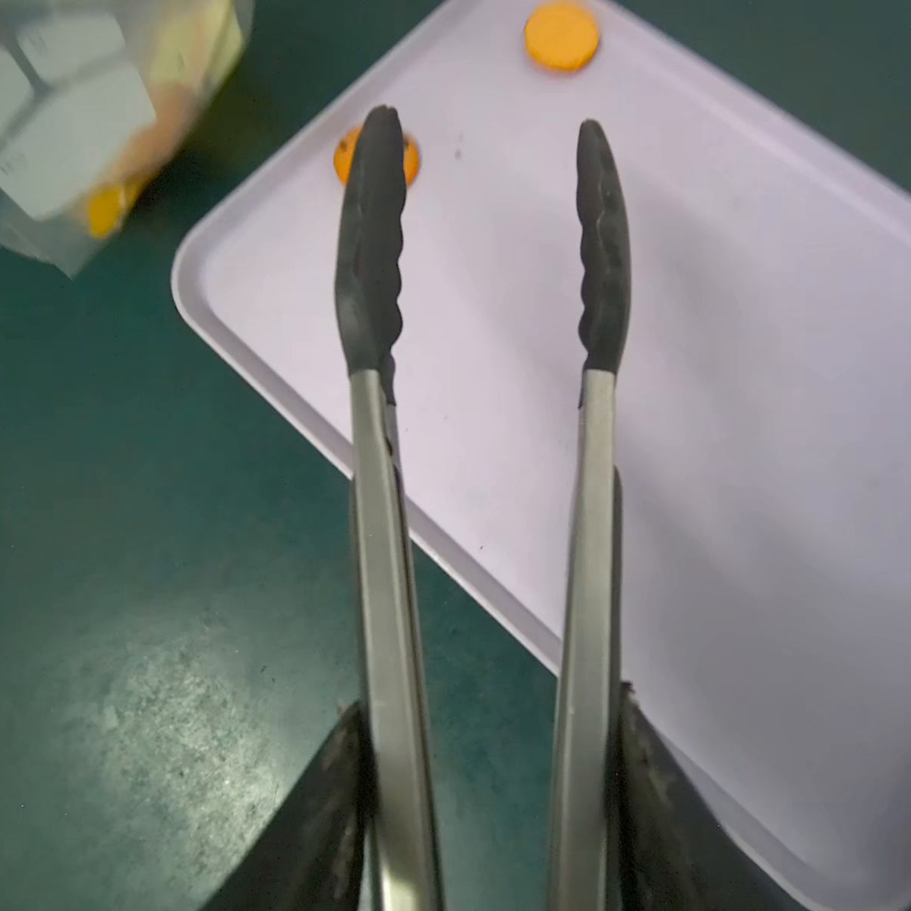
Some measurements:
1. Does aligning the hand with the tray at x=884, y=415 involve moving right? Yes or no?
Yes.
